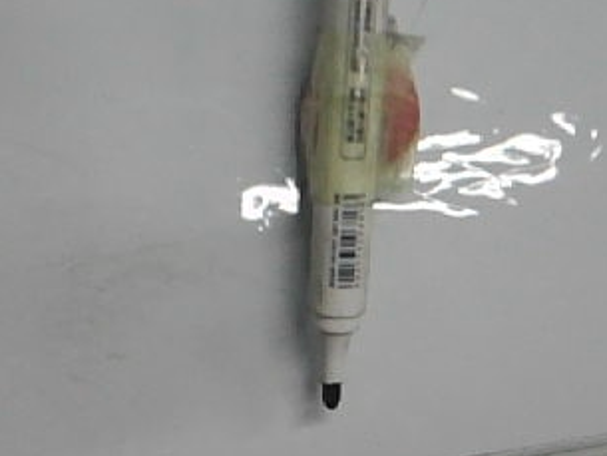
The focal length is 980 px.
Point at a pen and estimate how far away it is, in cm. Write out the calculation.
Location: (349, 68)
Endpoints: (305, 122), (380, 128)
Apparent size = sqrt((380 - 305)^2 + (128 - 122)^2) = 75 px
Physical size: about 1.9 cm
Depth = focal length * physical size / apparent size = 980 * 1.9 / 75 = 24.8 cm
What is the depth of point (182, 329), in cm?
26.3
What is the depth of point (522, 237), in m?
0.27
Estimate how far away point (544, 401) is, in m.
0.27
